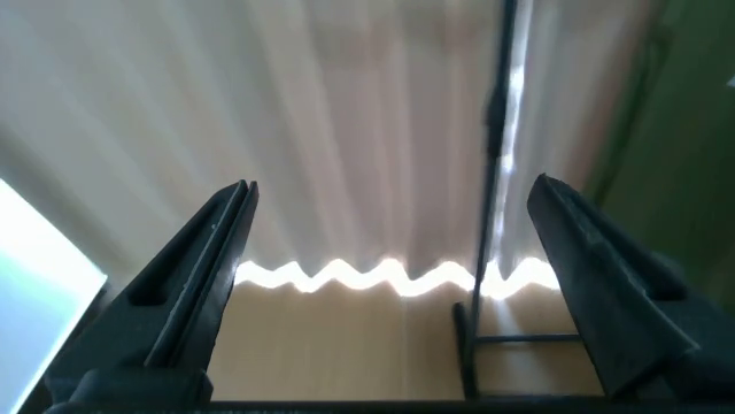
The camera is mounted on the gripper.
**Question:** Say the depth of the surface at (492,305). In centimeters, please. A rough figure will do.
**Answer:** 108

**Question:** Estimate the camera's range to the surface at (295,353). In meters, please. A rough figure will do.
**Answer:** 1.09

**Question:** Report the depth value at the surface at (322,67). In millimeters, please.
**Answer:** 695

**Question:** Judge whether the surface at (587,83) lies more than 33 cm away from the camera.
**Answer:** yes

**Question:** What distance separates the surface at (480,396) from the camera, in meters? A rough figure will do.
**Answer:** 0.93

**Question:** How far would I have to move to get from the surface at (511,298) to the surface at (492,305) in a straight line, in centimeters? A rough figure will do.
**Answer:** 6

